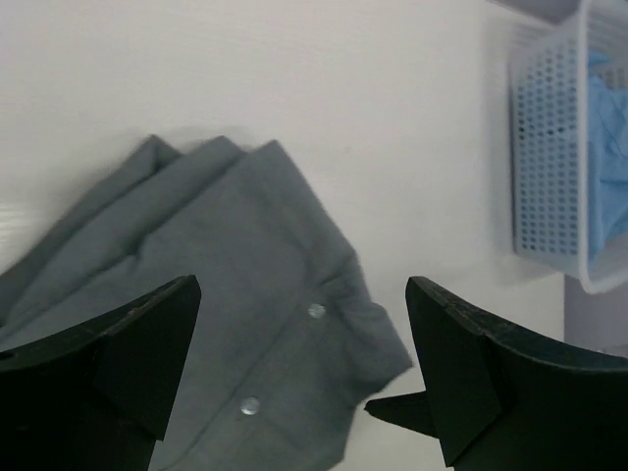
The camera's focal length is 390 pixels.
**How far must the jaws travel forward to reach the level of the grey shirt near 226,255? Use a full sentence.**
The approach depth from the fingertips to the grey shirt near 226,255 is about 9.1 centimeters.

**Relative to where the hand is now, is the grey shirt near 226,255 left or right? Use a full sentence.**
Horizontally, the grey shirt near 226,255 is offset from the gripper to the left.

